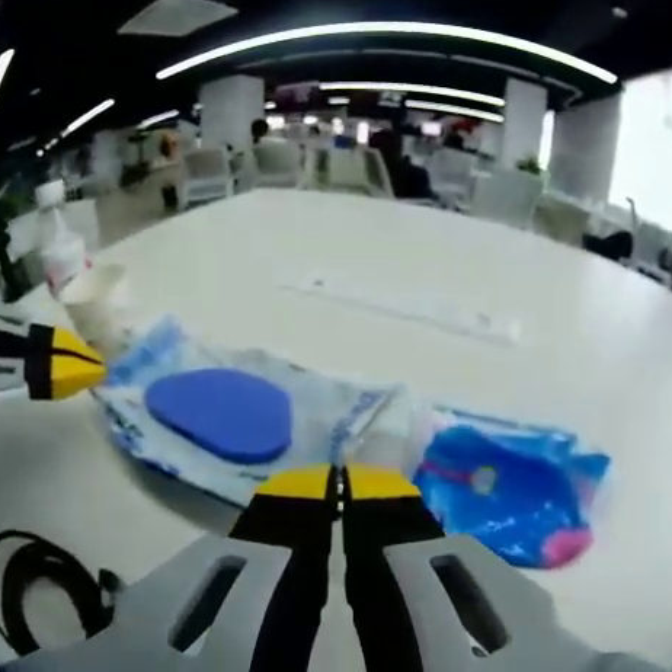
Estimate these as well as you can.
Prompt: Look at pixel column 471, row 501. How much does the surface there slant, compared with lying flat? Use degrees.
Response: 14 deg.

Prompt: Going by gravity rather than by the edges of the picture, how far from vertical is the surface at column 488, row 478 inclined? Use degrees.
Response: 48 deg.

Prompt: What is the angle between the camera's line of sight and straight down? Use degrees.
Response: 53 deg.

